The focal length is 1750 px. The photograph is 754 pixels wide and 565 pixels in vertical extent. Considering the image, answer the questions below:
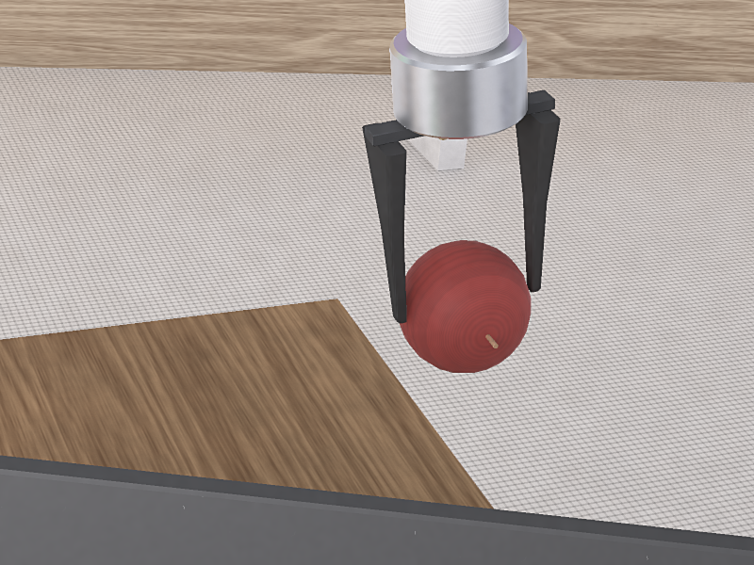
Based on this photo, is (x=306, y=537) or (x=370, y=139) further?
(x=370, y=139)

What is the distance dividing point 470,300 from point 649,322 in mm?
2242

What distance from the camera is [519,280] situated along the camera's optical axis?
0.89 m

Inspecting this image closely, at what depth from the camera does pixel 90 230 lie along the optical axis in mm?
3196

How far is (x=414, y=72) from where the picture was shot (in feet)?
2.64

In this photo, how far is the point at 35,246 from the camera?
3.12m

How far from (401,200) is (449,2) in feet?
0.34

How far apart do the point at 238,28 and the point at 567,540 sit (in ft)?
11.52

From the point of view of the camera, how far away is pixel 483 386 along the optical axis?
283.2cm

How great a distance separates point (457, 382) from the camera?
111.61 inches

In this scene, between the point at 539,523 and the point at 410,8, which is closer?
the point at 539,523

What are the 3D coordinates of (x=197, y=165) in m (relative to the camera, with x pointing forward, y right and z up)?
(3.480, -0.358, 0.234)

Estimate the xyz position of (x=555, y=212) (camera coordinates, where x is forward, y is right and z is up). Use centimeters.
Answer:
(342.9, 35.1, 13.8)

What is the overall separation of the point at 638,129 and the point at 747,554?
135.63 inches

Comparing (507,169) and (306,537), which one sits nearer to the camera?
(306,537)

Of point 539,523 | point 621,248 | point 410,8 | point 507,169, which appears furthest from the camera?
point 507,169

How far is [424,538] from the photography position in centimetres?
45.1

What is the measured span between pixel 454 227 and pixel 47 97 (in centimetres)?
97.4

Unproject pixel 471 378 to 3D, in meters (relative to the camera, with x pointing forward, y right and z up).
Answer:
(2.852, 0.155, -0.156)

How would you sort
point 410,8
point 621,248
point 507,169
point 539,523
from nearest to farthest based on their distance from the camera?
point 539,523 < point 410,8 < point 621,248 < point 507,169

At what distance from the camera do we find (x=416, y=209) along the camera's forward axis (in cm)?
338.7

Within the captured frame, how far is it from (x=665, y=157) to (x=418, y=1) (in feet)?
9.77

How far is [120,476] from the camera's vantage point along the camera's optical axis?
1.485 ft
